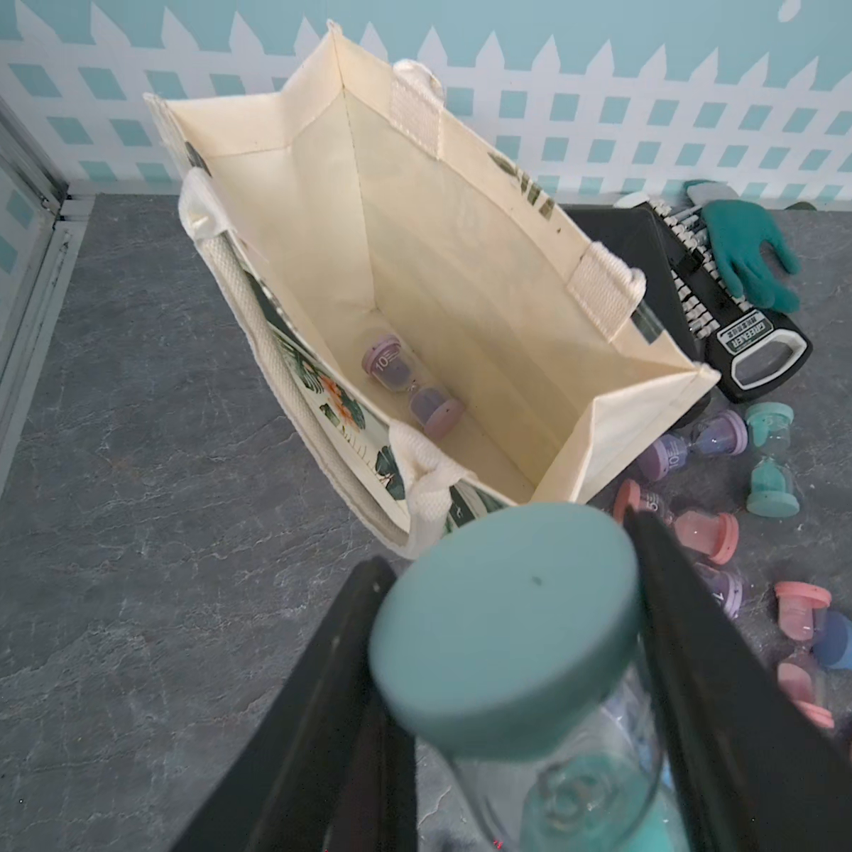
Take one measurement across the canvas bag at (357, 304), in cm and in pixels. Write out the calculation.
Actual size ≈ 16.1 cm
Edges: (265, 376), (527, 175)
Size in the image = √((527 − 265)² + (376 − 175)²) = 330 px
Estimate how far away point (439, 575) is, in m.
0.087
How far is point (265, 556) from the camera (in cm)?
41.5
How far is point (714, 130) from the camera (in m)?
0.550
